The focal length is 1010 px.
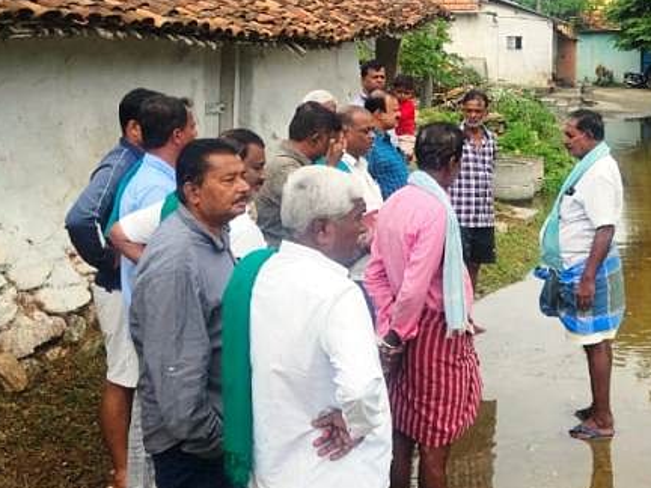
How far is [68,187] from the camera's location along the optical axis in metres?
6.19

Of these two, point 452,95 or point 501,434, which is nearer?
point 501,434

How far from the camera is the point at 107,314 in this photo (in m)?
4.63

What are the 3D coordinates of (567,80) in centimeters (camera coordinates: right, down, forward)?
(1127, -763, 4629)

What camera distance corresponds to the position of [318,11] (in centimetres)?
911

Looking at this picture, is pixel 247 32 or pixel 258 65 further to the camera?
pixel 258 65

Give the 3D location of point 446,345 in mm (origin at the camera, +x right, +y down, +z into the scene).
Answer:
(492, 411, 4038)

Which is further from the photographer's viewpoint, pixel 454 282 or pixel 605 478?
pixel 605 478

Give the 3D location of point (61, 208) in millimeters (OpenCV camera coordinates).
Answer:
(-1514, -200, 6097)

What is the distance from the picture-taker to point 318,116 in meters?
4.62

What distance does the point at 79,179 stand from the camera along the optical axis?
6291mm

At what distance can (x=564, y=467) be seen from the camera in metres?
5.36

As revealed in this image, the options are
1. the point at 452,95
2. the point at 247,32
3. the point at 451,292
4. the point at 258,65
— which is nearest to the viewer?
the point at 451,292

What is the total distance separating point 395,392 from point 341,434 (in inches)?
60.3

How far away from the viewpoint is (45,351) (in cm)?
569

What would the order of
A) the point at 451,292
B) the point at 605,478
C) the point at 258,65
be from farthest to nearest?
the point at 258,65
the point at 605,478
the point at 451,292

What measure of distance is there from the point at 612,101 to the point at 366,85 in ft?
108

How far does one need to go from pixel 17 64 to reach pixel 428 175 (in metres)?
2.68

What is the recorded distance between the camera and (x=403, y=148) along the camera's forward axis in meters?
8.64

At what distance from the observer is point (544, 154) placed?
52.8 ft

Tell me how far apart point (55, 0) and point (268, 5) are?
119 inches

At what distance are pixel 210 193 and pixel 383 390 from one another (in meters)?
0.93

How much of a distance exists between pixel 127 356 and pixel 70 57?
2.32 meters
